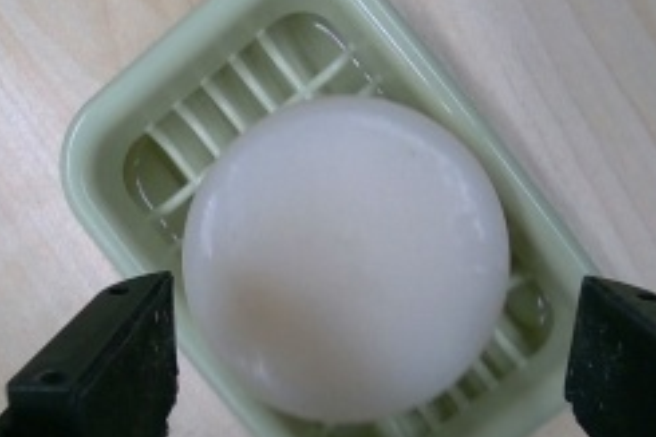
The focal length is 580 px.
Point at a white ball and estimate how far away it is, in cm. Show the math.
Location: (346, 258)
Endpoints: (232, 145), (461, 374)
Span in pixels = sqrt((461 - 232)**2 + (374 - 145)**2) = 324 px
Physical span ~ 6.3 cm
Distance = focal length * physical span / span in pixels = 580 * 6.3 / 324 = 11.3 cm
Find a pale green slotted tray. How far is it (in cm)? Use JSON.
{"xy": [298, 36], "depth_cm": 14.1}
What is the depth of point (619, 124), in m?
0.154
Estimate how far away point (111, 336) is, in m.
0.076
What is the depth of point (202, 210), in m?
0.114
